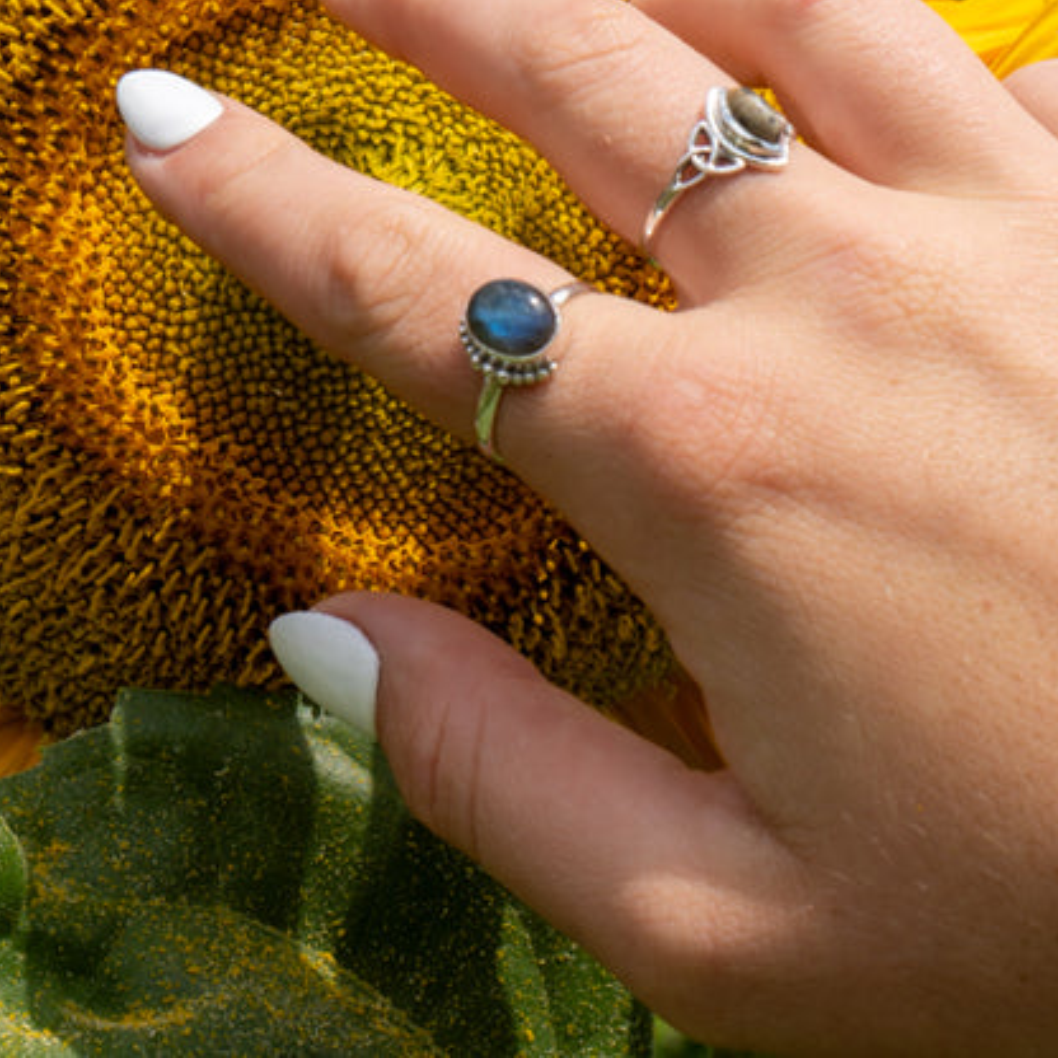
depth check: the sunflower center at [128, 342] vs the labradorite stone at [512, 319], which is farther
the sunflower center
Teleop here, how wide is the labradorite stone at [512, 319] so I can set the jaws?
0.8 cm
